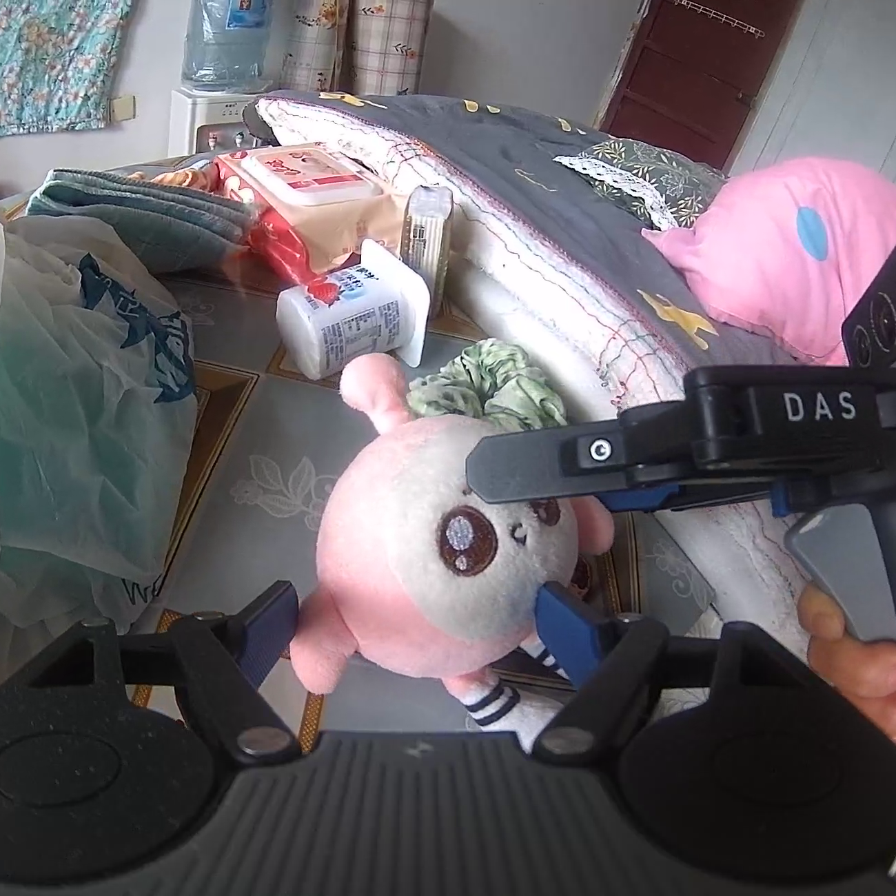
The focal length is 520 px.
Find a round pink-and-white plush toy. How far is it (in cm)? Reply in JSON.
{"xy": [429, 577], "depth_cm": 14.6}
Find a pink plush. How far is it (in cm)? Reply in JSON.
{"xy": [792, 240], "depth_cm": 34.6}
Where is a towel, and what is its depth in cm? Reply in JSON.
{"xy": [176, 228], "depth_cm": 25.8}
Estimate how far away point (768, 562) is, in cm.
22.8
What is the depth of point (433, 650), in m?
0.148
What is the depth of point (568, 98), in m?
2.071
